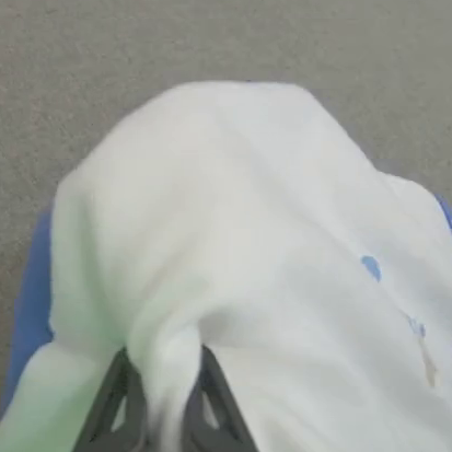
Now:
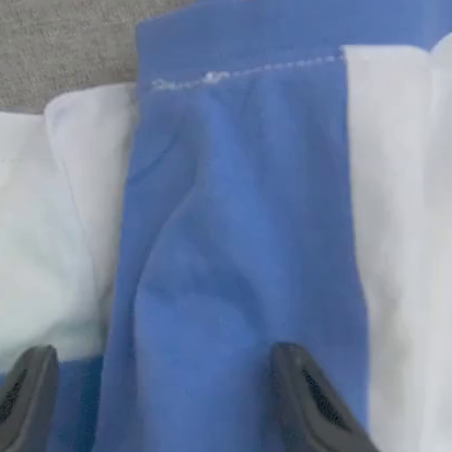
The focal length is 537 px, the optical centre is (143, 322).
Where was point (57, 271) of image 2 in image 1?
out of view
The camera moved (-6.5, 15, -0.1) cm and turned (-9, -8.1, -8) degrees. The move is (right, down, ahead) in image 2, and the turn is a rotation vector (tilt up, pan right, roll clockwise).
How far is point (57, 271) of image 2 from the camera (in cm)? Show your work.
Same point in image 1: out of view, so can't triangulate
Depth ≈ 12.2 cm
